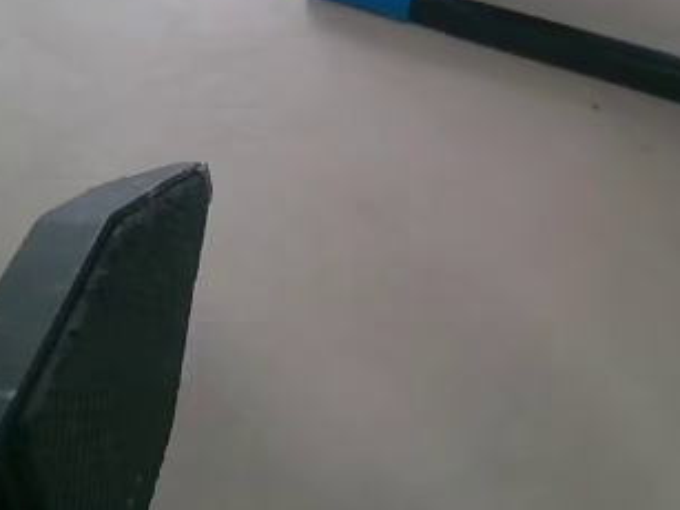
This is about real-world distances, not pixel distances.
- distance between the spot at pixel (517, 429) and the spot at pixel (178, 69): 11.4 cm
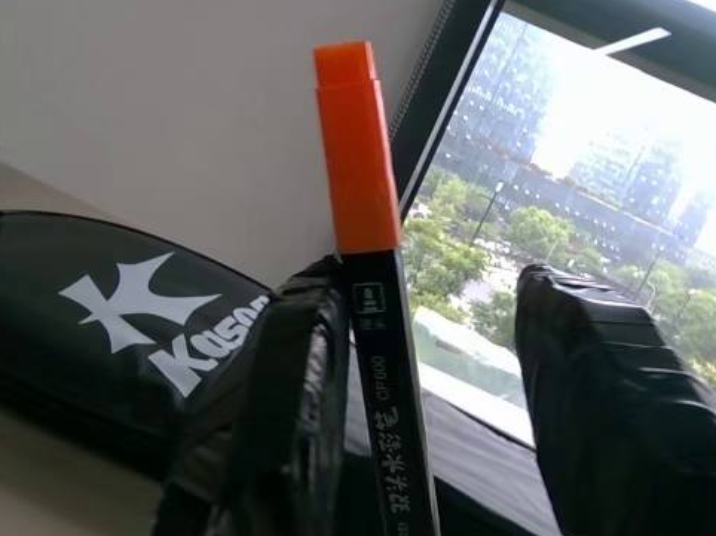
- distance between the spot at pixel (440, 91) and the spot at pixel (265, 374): 60.5 cm
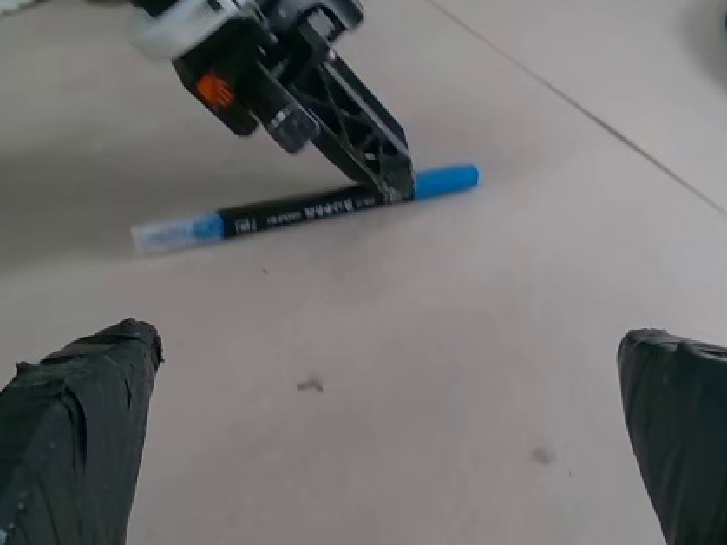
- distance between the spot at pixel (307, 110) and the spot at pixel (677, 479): 19.1 cm
